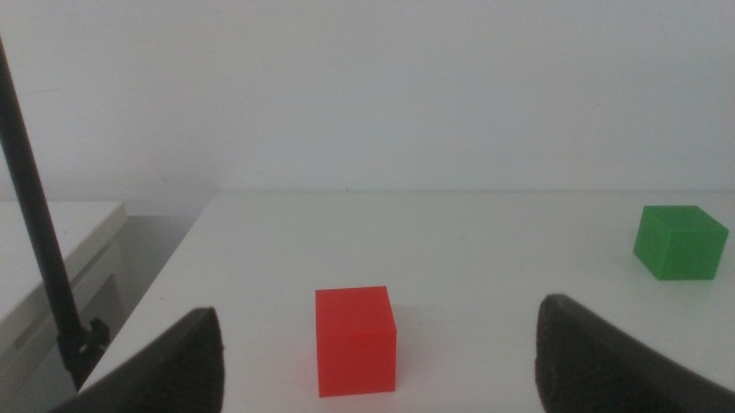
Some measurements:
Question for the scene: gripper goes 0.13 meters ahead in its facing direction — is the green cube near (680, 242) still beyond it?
yes
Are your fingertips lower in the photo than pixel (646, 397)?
no
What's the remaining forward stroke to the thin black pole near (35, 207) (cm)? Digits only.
31.0
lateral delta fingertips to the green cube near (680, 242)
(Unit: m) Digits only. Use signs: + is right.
0.275
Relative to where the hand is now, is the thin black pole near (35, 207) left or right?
left
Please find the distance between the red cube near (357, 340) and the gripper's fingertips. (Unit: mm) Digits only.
224
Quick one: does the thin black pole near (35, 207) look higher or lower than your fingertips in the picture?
higher
